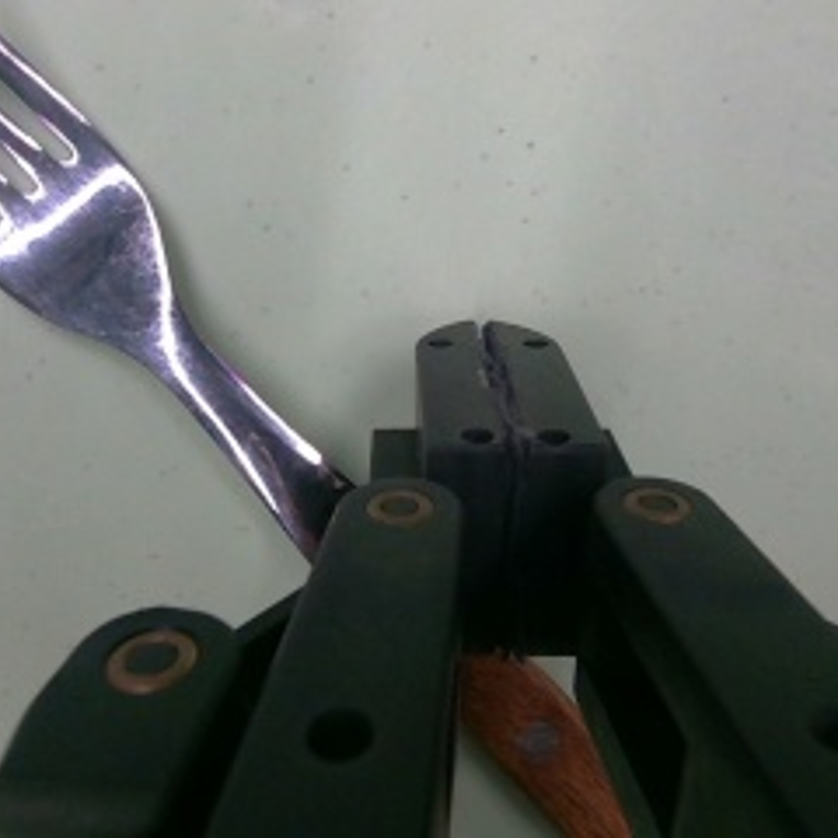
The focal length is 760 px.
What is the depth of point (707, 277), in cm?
11.4
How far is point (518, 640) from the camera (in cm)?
8.3
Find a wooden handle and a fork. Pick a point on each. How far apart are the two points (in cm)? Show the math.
Wooden handle: at (518, 710), depth ≈ 10.4 cm
Fork: at (50, 228), depth ≈ 10.3 cm
Difference in the image plane ≈ 9.2 cm
Depth difference = 10.4 - 10.3 = 0.1 cm
Distance = √(difference in the image plane² + depth difference²) = √(9.2² + 0.1²) = 9.2 cm
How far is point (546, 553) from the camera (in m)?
0.082
